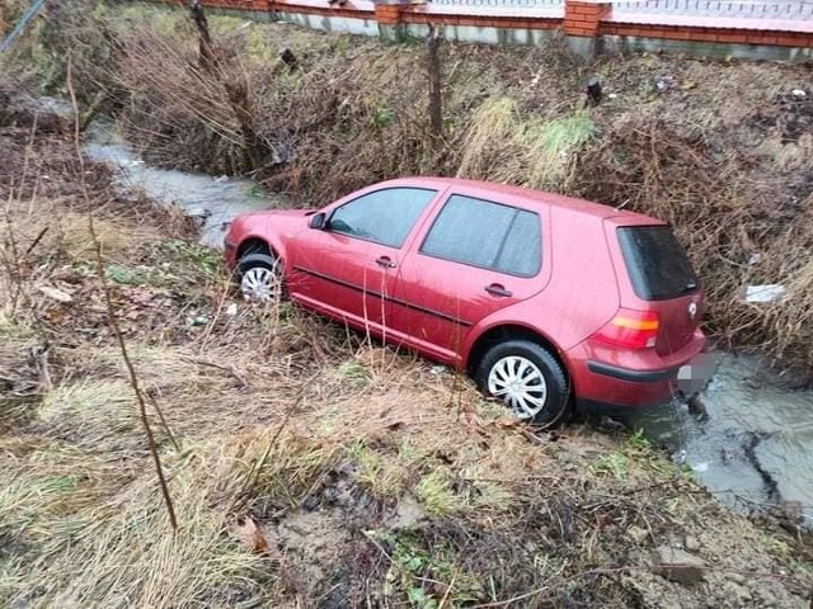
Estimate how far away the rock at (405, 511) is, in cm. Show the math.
Opposite edges: (390, 518), (425, 518)
Physical span: about 15.9 cm
Span in pixels = 425 - 390 = 35 px
Focal length: about 680 px
Depth = focal length * physical span / span in pixels = 680 * 15.9 / 35 = 308.9 cm
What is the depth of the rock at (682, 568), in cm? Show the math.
Opposite edges: (652, 556), (703, 577)
Physical span: about 24.9 cm
Span in pixels = sqrt((703 - 652)^2 + (577 - 556)^2) = 55 px
Depth = focal length * physical span / span in pixels = 680 * 24.9 / 55 = 307.9 cm
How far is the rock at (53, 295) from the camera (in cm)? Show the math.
Opposite edges: (38, 286), (72, 301)
Physical span: about 28.3 cm
Span in pixels = sqrt((72 - 38)^2 + (301 - 286)^2) = 37 px
Depth = focal length * physical span / span in pixels = 680 * 28.3 / 37 = 520.1 cm
